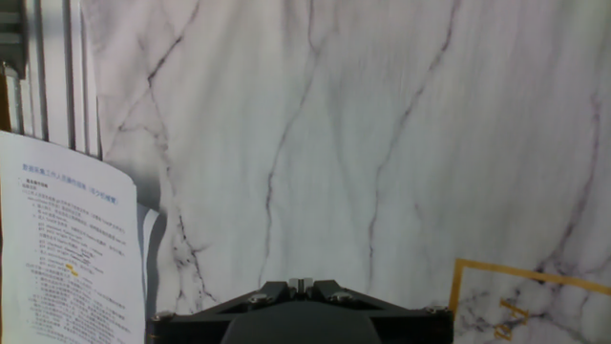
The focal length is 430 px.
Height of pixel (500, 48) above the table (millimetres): 0
